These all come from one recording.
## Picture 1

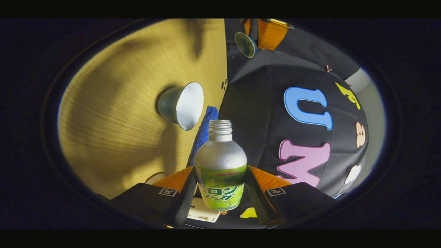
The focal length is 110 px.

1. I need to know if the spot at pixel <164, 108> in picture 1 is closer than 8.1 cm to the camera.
No.
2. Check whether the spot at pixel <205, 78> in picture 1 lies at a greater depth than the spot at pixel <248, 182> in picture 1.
Yes.
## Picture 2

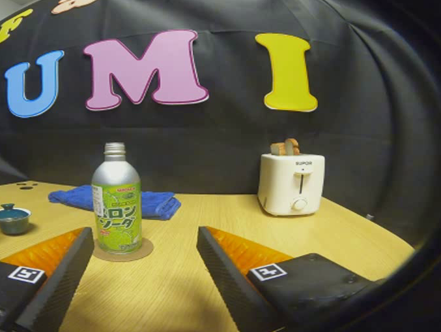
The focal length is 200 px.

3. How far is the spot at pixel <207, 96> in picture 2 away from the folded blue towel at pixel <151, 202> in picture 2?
Roughly 32.2 cm.
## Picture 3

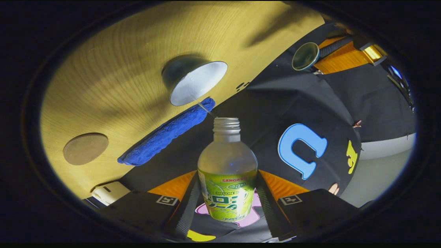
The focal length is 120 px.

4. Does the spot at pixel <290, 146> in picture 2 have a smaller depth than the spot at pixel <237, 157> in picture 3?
No.
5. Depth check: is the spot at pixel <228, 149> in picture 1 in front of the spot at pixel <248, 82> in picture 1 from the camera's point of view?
Yes.
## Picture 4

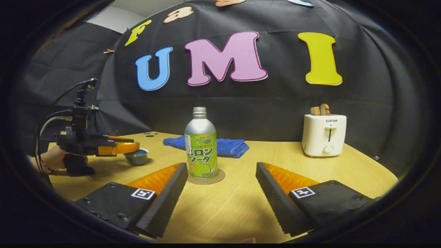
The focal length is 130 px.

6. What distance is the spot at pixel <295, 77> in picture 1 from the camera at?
Roughly 37.9 cm.
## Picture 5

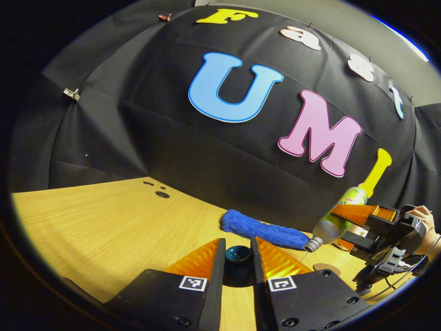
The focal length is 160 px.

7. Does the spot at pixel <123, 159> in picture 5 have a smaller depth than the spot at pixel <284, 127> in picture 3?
No.
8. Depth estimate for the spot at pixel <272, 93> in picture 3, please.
Roughly 57.9 cm.
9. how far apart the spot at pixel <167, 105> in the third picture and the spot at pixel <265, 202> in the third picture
Roughly 24.0 cm.
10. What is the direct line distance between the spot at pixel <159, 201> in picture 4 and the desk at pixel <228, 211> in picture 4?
Roughly 13.1 cm.
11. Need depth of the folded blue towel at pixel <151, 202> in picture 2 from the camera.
Roughly 38.5 cm.
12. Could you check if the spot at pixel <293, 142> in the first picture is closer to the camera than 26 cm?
No.
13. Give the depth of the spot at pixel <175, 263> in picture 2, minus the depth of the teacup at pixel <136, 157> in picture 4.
-5.5 cm.
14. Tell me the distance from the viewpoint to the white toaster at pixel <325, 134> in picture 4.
Roughly 27.0 cm.
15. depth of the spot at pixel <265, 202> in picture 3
Roughly 7.6 cm.
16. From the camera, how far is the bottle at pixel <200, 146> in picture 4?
Roughly 23.5 cm.
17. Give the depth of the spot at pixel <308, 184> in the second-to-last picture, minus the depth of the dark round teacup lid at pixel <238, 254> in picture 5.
-2.9 cm.
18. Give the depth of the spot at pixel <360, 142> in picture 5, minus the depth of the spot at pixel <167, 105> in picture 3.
31.1 cm.
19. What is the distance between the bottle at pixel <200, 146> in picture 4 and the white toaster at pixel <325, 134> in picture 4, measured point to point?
Roughly 33.3 cm.
